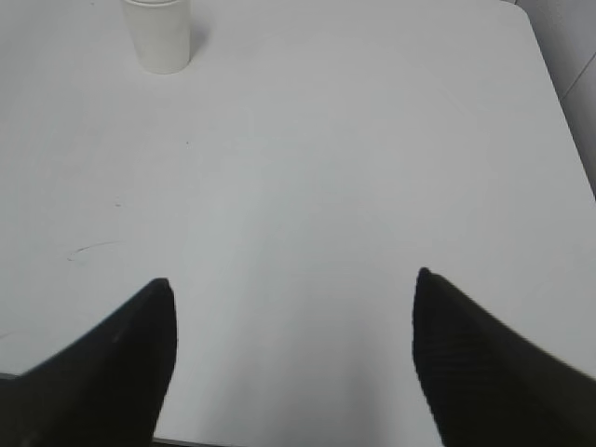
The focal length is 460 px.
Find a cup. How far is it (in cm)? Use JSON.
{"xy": [159, 34], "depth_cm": 43.7}
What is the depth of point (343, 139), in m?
0.450
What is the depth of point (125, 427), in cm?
8.8
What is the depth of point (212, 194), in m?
0.392
